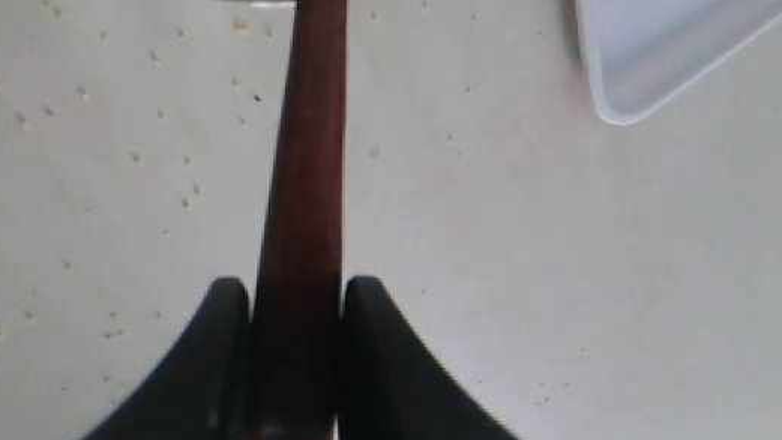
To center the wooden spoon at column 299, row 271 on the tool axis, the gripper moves 1 mm right and 16 mm up.
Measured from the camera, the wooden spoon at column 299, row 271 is 106 mm away.
